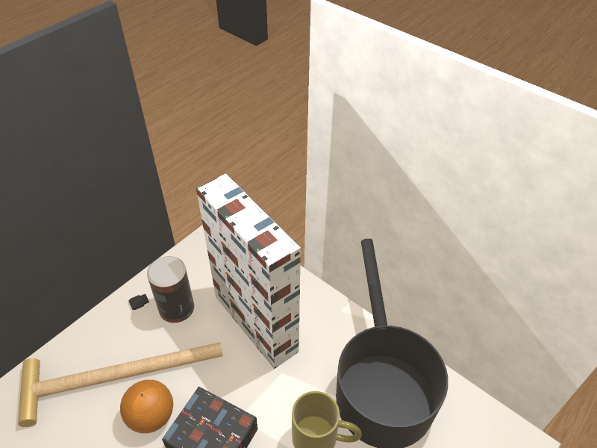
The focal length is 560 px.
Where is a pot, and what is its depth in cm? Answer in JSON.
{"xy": [389, 376], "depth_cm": 95.7}
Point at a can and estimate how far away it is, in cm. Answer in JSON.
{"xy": [171, 289], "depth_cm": 94.8}
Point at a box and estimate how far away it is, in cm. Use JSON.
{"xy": [252, 268], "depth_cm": 81.0}
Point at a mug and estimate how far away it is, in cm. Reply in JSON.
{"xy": [319, 421], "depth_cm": 90.3}
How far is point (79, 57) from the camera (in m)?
1.04
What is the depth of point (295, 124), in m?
2.85
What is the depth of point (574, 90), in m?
3.07
